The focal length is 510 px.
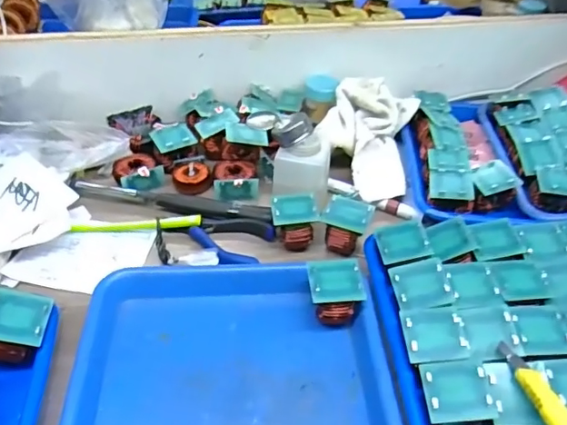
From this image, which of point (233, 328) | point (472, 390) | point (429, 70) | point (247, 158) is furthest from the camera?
point (429, 70)

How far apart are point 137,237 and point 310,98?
11.66 inches

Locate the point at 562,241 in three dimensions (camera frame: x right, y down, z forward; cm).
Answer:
(27.2, 2.8, 49.9)

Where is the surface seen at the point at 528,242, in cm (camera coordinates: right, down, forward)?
(23.3, 2.8, 48.8)

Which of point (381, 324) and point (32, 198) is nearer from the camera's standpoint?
point (381, 324)

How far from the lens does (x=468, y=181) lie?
22.28 inches

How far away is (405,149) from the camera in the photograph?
65.0cm

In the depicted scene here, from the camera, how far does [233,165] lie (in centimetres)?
61.8

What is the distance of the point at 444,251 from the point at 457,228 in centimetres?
3.6

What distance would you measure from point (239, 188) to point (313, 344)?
213mm

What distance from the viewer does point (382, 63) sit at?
28.16 inches

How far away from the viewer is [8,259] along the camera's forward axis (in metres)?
0.519

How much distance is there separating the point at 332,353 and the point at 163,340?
0.148m

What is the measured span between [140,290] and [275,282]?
0.414 feet

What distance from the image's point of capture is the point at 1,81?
626 mm

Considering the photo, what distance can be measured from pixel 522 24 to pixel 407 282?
47.6 cm

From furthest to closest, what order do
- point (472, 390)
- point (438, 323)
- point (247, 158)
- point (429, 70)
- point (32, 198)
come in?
point (429, 70) > point (247, 158) > point (32, 198) > point (438, 323) > point (472, 390)

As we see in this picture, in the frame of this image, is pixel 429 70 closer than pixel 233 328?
No

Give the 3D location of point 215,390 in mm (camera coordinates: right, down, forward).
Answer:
(-56, 147, 423)

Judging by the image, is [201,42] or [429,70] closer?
[201,42]

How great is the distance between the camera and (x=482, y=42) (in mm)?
716

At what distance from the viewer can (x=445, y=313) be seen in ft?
1.385

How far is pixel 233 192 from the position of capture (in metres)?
0.590
